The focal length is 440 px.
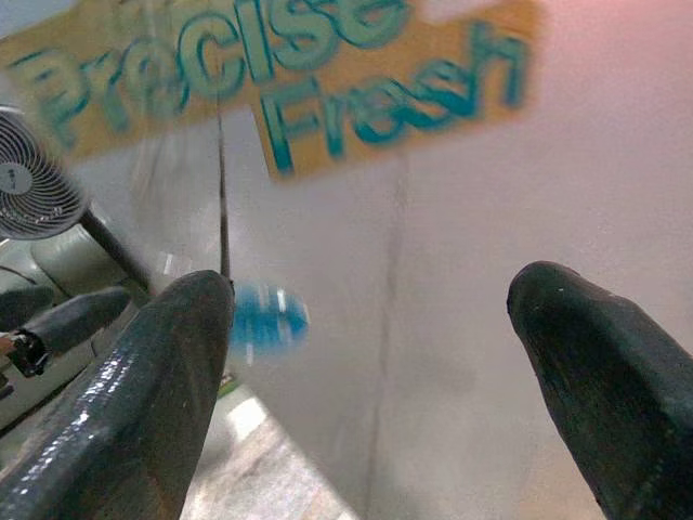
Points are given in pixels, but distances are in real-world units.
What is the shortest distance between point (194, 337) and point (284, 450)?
3.071 feet

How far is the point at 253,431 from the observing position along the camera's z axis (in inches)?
37.48

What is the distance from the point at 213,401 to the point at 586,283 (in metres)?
0.075

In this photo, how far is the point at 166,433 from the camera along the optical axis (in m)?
0.064

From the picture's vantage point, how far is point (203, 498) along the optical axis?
0.903 meters

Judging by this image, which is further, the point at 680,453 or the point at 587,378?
the point at 587,378

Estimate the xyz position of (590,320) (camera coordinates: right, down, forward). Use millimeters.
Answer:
(41, 11, 73)

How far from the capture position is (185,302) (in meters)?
0.079

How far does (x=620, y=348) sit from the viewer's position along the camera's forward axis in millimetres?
67

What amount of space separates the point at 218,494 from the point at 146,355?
99.2 cm

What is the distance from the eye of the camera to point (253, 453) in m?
0.929

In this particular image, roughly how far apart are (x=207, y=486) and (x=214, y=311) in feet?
3.241

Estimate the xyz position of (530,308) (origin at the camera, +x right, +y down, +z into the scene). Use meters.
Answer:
(0.039, 0.011, 0.093)

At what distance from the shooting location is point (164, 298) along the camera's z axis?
0.079 meters

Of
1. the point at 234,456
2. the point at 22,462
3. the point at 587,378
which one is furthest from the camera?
the point at 234,456

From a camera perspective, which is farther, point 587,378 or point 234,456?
point 234,456

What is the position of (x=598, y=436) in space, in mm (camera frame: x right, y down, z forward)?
(42, 30, 73)

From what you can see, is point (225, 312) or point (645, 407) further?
point (225, 312)

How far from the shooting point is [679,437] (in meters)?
0.055

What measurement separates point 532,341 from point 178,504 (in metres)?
0.074

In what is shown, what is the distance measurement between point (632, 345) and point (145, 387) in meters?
0.072

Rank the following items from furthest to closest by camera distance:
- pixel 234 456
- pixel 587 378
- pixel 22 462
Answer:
pixel 234 456 > pixel 587 378 > pixel 22 462

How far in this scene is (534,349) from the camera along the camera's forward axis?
0.305 ft
